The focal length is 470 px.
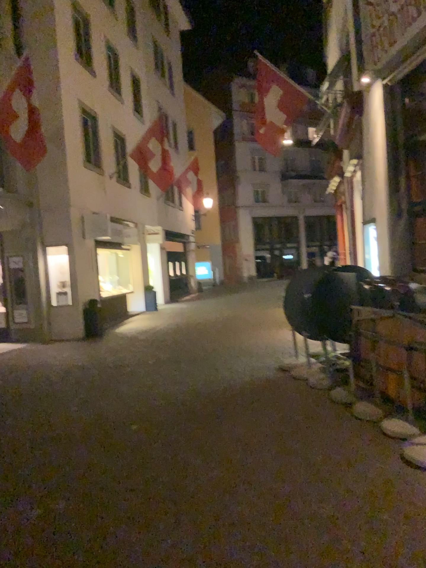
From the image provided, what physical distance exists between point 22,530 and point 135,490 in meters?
0.72

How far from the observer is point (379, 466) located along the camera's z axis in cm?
307

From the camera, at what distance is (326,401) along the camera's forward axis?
4.38m

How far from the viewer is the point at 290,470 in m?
3.17

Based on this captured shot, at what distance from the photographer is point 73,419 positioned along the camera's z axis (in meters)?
4.87

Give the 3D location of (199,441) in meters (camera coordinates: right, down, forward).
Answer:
(-0.10, 1.33, 3.85)

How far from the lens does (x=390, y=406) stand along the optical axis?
152 inches

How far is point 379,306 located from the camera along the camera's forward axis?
4492mm

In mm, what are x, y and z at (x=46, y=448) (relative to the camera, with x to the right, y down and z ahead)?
(-1456, 1500, 4164)

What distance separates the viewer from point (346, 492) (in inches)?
110

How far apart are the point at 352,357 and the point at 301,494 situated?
216cm

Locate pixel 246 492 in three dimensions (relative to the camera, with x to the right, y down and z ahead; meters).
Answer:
(0.21, 1.34, 2.96)

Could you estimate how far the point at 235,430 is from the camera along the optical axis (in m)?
4.00

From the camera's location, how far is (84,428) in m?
4.56
